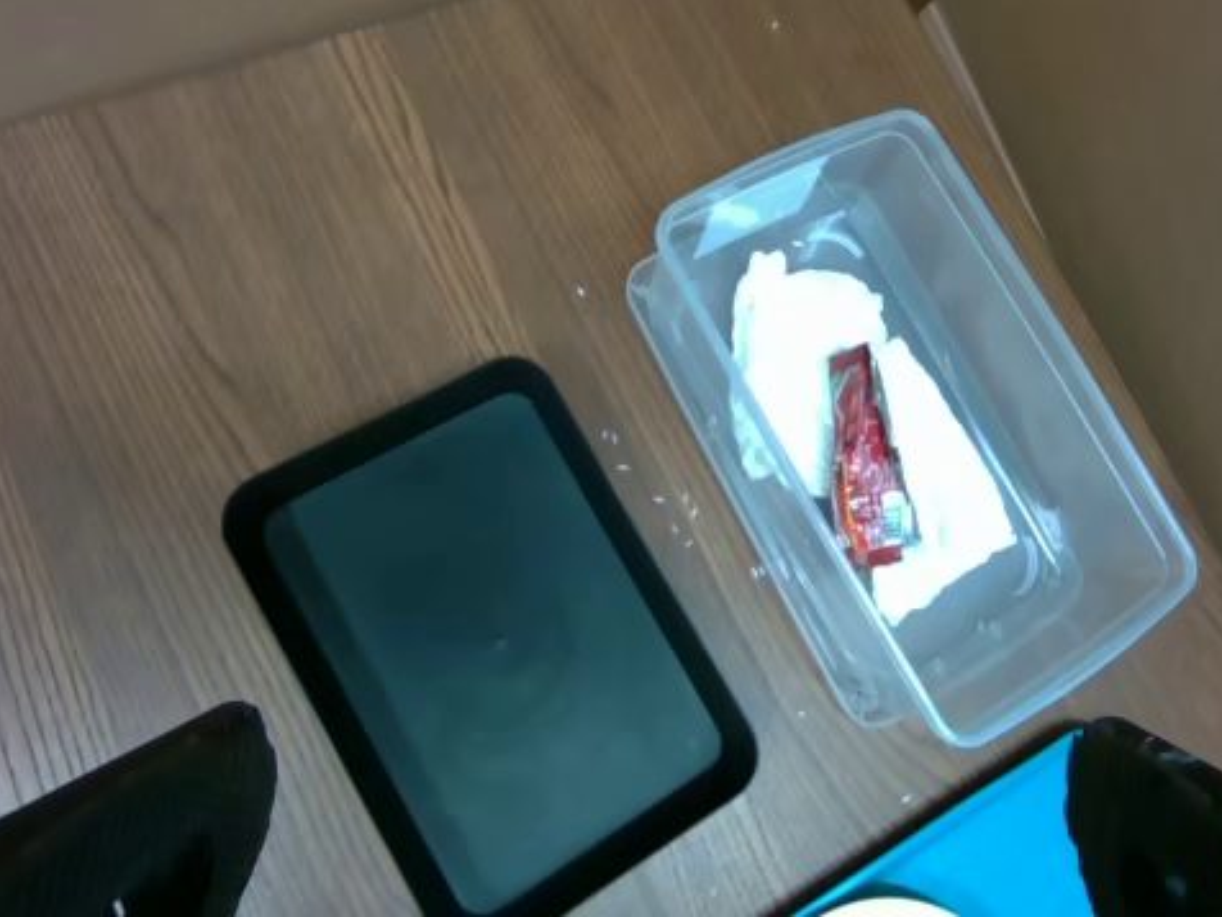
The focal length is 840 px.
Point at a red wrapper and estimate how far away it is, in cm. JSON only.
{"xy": [874, 522], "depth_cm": 49.8}
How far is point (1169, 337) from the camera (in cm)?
55.2
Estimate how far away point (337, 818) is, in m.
0.431
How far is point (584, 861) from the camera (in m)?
0.451
